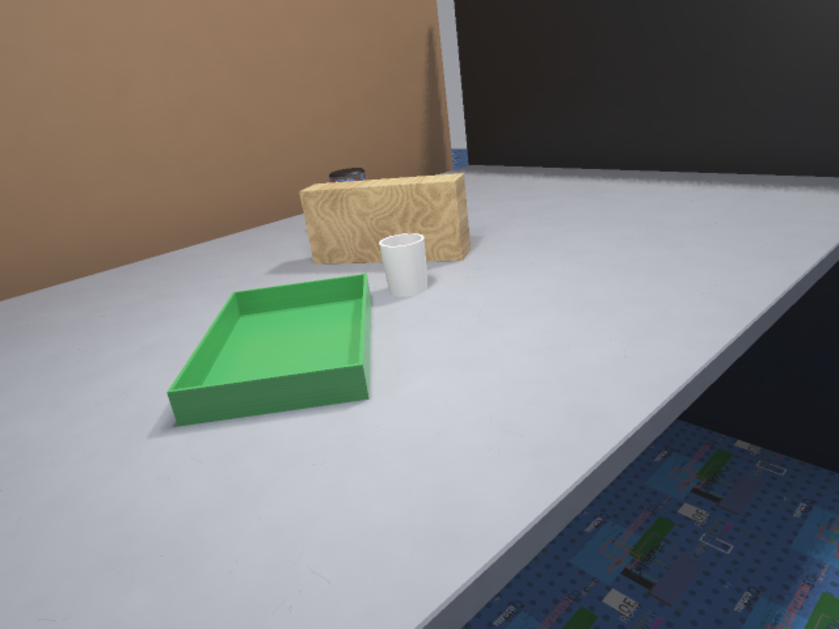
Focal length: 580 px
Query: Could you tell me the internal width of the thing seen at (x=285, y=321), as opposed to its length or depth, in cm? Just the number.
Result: 17
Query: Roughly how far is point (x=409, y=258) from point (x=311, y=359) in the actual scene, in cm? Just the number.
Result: 21
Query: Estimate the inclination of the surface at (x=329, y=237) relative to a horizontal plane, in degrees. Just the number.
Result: 90
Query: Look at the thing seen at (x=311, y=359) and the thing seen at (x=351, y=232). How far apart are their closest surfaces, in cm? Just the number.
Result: 15
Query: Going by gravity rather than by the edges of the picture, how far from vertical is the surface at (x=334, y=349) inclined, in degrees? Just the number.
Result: 90
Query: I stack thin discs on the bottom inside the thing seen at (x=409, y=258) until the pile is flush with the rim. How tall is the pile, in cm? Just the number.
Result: 7
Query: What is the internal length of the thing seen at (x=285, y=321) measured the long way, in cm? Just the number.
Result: 26
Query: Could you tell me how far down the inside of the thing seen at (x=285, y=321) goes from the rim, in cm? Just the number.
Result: 3
